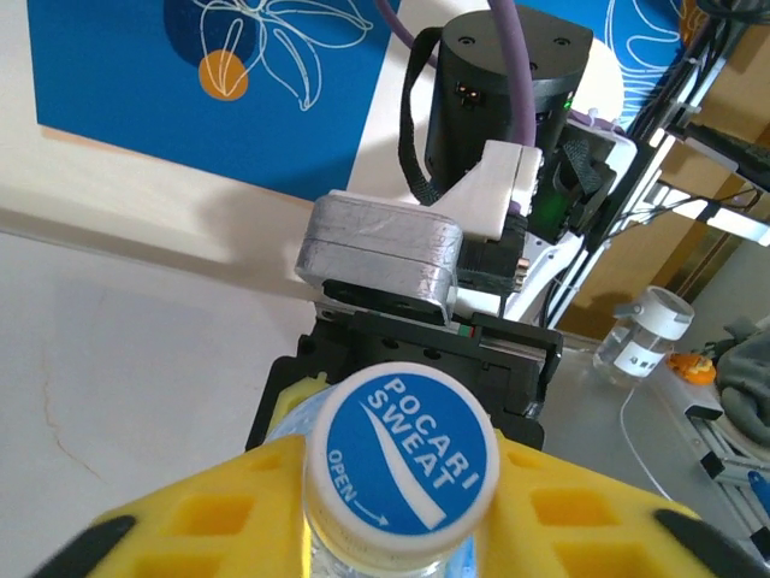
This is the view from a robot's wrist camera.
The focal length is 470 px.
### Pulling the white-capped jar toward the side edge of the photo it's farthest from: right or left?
left

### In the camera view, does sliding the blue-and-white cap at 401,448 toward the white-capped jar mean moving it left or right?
right

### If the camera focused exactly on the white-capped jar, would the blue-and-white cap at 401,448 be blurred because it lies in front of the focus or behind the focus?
in front of the focus

